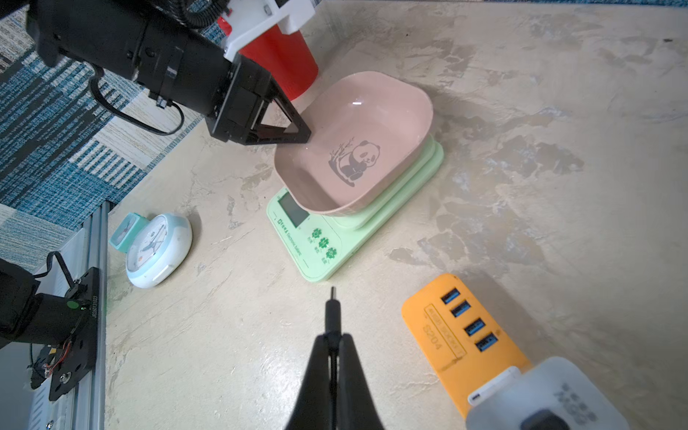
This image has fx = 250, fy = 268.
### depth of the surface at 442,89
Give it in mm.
314

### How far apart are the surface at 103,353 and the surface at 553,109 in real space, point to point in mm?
626

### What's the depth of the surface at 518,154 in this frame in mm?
238

